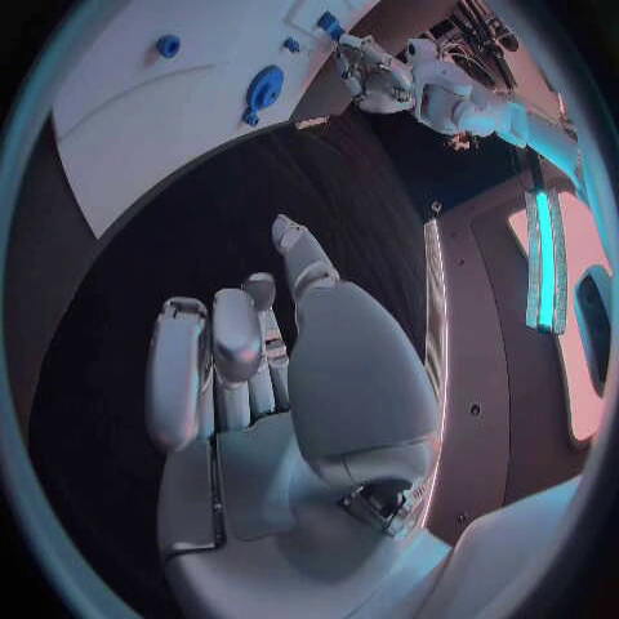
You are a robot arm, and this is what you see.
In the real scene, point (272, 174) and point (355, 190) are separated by 69.9 centimetres, point to point.
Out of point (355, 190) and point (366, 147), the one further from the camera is point (366, 147).
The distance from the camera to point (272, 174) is 79.4 centimetres.
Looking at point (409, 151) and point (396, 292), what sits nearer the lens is point (396, 292).
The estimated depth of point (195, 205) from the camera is 57.1 centimetres.
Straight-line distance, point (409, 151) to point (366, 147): 90.0 centimetres.
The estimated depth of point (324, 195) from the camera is 97.9 centimetres.
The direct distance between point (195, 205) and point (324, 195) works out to 72.6 centimetres.
